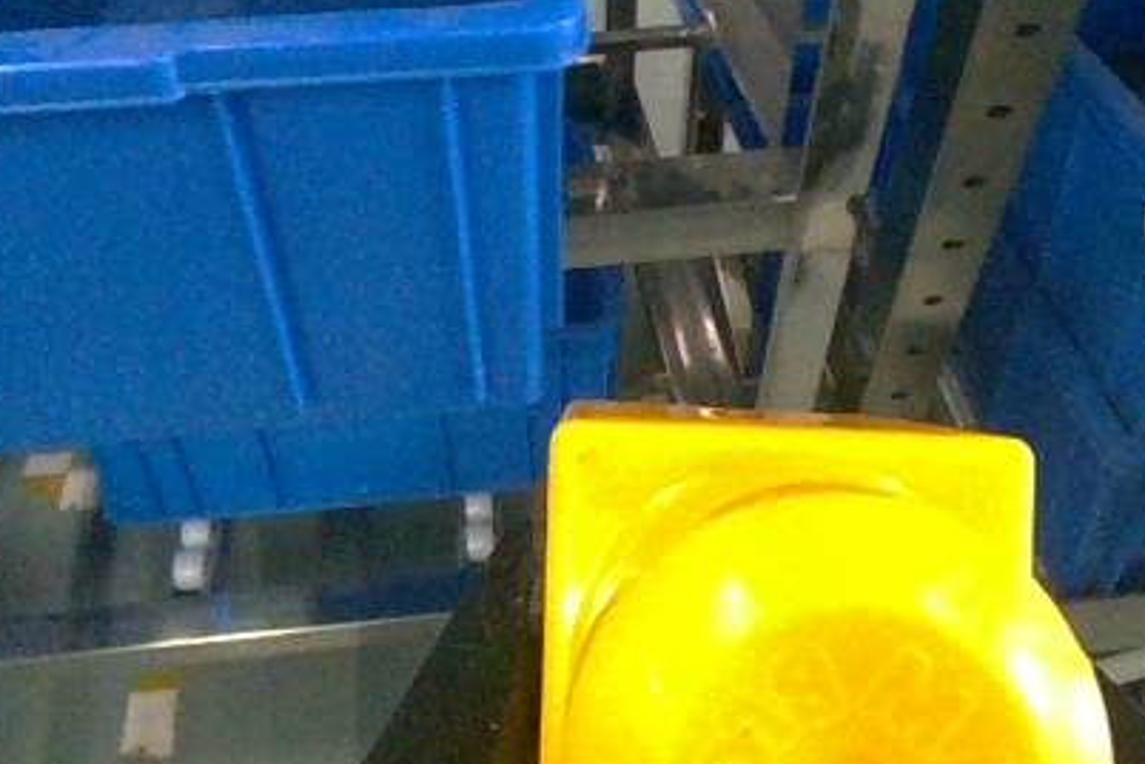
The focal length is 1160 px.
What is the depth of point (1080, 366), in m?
0.724
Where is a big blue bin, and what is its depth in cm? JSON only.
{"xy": [21, 195], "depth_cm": 34.2}
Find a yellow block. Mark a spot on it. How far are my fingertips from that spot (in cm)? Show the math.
Where the fingertips would meet: at (723, 564), depth: about 10.0 cm
Yellow block: at (827, 751), depth: about 6.4 cm
Ahead = object depth - fingertip depth = 6.4 - 10.0 = -3.6 cm
Right of the fingertips: about 0.3 cm
Down from the fingertips: about 0.2 cm
Total distance = sqrt(ahead^2 + right^2 + down^2) = sqrt((-3.6)^2 + 0.3^2 + 0.2^2) = 3.6 cm
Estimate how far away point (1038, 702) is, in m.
0.062
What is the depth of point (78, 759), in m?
1.052
